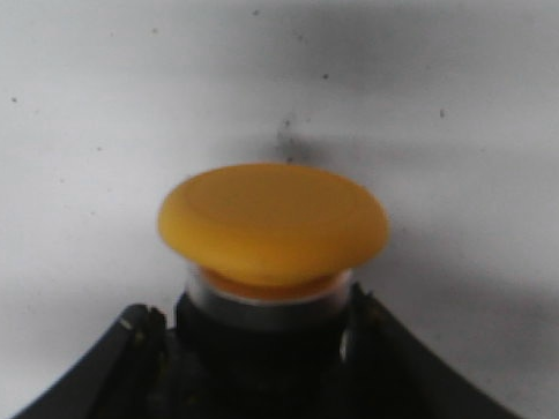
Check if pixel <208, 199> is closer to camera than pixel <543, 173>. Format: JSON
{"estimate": true}
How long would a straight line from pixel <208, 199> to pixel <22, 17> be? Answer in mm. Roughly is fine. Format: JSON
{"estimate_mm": 81}
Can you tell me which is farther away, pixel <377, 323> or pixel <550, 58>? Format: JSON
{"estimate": "pixel <550, 58>"}
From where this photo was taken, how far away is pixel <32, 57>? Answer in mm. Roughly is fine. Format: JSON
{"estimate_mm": 141}
